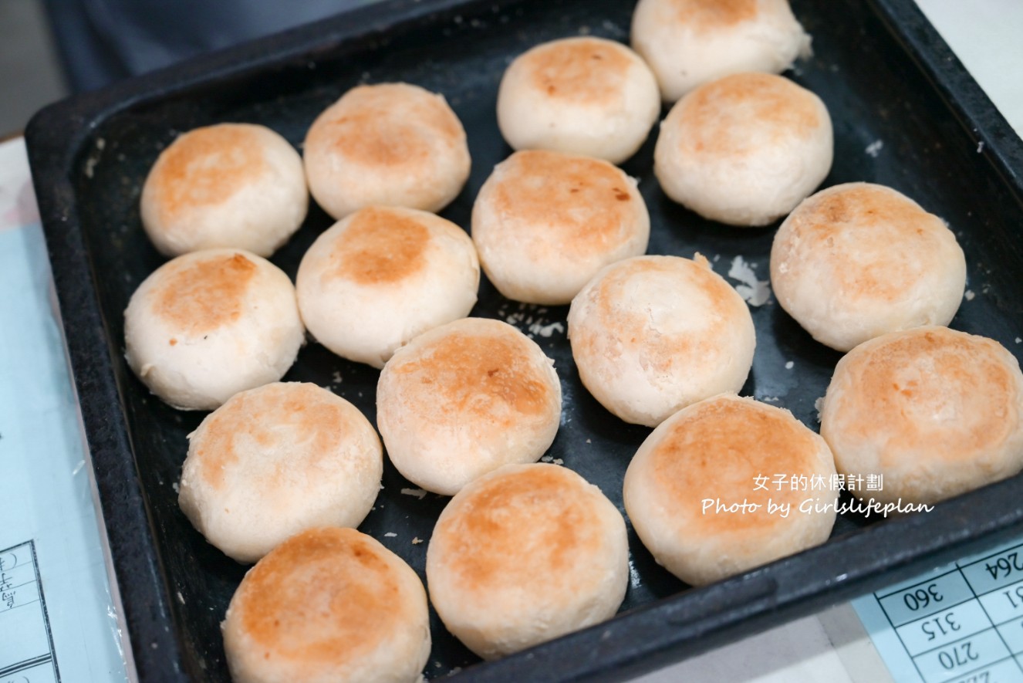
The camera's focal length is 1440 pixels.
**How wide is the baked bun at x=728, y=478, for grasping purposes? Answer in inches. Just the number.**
2.5

